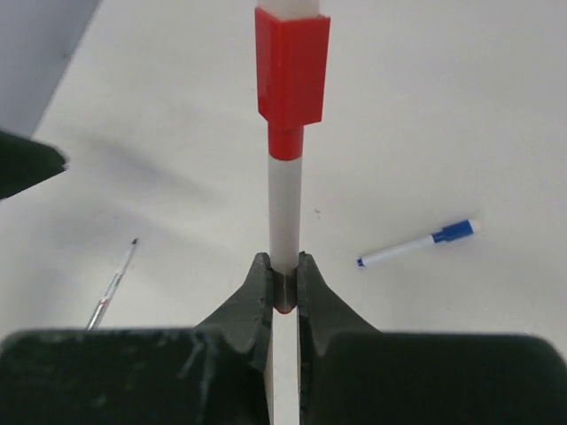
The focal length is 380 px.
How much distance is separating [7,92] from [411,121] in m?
0.634

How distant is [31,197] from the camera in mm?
567

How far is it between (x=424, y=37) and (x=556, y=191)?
207mm

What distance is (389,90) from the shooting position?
404 mm

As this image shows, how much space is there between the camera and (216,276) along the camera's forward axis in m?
0.422

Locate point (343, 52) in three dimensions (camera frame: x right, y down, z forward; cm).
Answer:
(6.9, -18.3, 43.7)

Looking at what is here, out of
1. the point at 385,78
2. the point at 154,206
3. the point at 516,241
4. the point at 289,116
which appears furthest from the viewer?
the point at 154,206

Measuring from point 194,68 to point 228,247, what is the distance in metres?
0.253

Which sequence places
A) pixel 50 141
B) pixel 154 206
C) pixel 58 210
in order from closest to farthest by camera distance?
1. pixel 154 206
2. pixel 58 210
3. pixel 50 141

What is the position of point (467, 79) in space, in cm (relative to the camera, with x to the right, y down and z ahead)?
(18.4, -13.3, 37.8)

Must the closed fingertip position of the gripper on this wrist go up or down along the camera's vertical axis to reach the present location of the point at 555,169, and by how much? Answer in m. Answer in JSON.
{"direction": "up", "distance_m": 0.057}

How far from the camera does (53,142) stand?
1.899 feet

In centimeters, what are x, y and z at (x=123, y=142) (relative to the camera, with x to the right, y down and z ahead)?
(-21.8, -9.5, 52.5)

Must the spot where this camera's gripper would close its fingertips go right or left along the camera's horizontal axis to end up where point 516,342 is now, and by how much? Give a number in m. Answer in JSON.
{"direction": "right", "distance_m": 0.019}

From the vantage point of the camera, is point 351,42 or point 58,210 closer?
point 351,42

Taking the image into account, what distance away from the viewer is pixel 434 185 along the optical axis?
0.362 metres

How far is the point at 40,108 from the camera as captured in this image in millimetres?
676

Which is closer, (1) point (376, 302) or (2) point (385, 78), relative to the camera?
(1) point (376, 302)

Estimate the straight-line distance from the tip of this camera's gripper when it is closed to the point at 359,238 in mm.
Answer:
238

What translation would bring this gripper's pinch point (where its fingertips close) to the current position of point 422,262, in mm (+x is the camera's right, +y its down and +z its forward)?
(126, 27, 199)

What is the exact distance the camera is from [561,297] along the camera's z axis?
30.4 centimetres

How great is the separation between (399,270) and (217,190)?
0.730 feet

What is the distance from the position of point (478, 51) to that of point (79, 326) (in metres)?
0.550

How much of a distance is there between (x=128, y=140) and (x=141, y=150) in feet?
0.104

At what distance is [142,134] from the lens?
0.516m

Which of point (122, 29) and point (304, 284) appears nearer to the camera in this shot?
point (304, 284)

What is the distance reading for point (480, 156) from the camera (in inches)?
13.97
